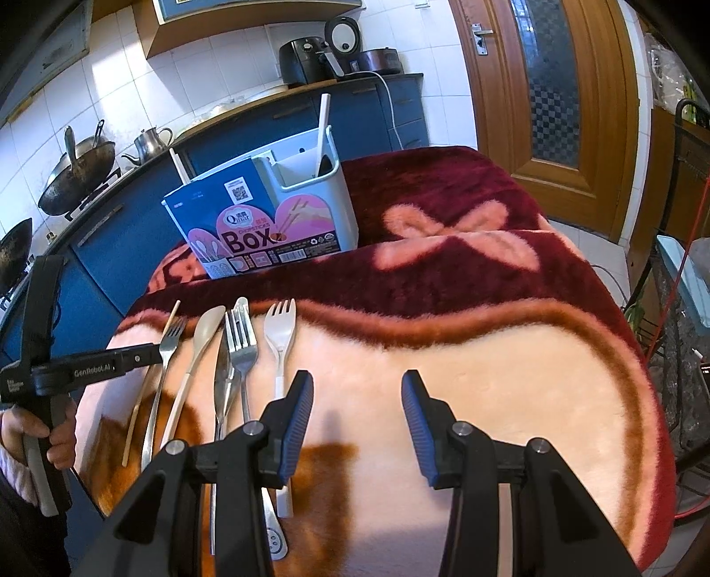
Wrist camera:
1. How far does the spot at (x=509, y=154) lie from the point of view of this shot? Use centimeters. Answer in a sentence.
The spot at (x=509, y=154) has a depth from the camera of 104.6 centimeters.
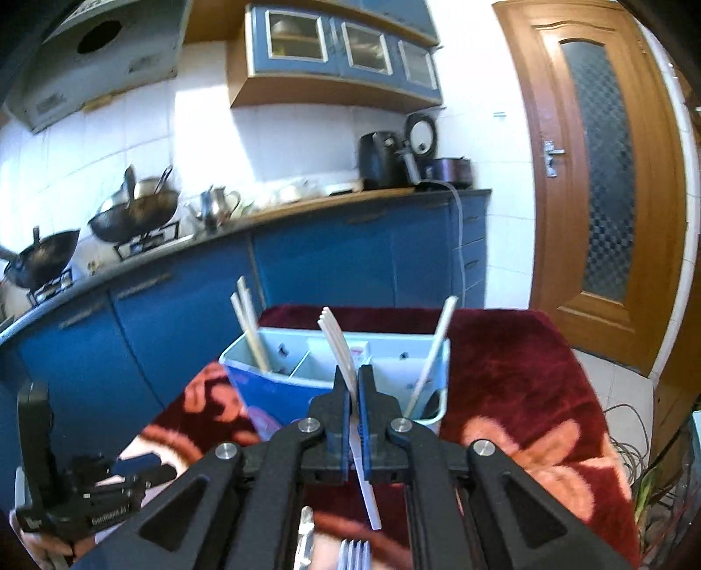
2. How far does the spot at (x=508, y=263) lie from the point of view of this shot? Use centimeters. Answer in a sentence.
The spot at (x=508, y=263) has a depth from the camera of 129.1 centimeters.
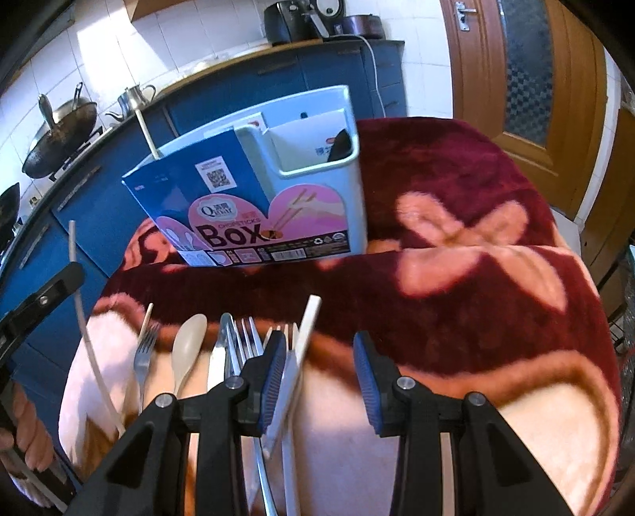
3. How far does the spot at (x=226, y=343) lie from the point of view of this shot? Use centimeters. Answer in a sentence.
The spot at (x=226, y=343) has a depth from the camera of 15.4 centimeters.
